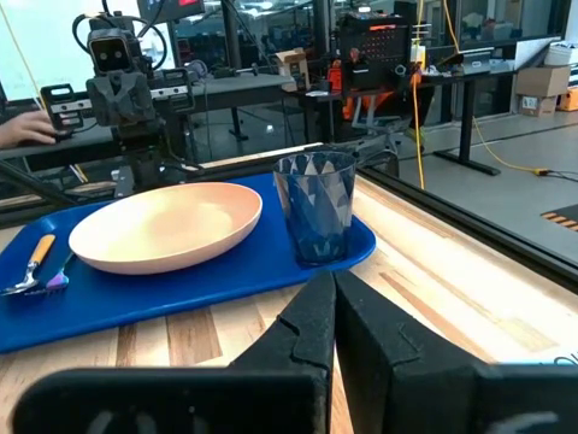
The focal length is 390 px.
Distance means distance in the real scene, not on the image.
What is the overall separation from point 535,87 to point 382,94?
3.165 meters

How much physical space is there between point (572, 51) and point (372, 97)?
3.429 m

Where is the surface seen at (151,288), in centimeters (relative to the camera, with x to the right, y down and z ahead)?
(-15.1, 7.9, 43.1)

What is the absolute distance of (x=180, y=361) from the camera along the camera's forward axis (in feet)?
1.075

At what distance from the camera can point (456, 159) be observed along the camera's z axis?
3284mm

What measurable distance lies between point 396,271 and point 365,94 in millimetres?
2120

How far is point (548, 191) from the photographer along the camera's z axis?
8.435 ft

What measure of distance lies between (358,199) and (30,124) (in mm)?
675

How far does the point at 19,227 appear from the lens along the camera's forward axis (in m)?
0.641

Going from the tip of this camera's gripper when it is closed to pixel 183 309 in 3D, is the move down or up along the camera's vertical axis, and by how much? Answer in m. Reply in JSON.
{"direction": "down", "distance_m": 0.070}

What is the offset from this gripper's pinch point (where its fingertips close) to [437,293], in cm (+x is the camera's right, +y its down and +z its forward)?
(13.2, 5.6, 26.7)

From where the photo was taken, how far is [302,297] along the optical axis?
0.085 m

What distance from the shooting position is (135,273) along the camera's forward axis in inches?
16.94

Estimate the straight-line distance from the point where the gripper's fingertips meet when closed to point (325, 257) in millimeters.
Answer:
318

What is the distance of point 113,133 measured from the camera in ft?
2.202

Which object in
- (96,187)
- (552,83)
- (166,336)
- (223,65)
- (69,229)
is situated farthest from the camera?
(552,83)

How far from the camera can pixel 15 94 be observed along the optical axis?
2.738 m

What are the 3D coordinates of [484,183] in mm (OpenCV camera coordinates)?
(1422, -240, 2791)

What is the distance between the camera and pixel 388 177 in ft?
2.147

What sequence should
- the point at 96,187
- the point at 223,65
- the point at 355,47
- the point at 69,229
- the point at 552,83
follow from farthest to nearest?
the point at 552,83, the point at 355,47, the point at 223,65, the point at 96,187, the point at 69,229

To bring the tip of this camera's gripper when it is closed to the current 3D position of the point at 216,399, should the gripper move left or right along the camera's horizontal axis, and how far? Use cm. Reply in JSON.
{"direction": "left", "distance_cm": 2.0}

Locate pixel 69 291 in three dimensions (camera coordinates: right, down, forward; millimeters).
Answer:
(-247, 83, 442)

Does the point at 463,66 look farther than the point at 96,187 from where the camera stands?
Yes

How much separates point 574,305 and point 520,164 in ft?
10.524

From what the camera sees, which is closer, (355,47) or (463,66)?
(355,47)

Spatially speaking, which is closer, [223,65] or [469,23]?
[223,65]

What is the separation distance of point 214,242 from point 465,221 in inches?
12.13
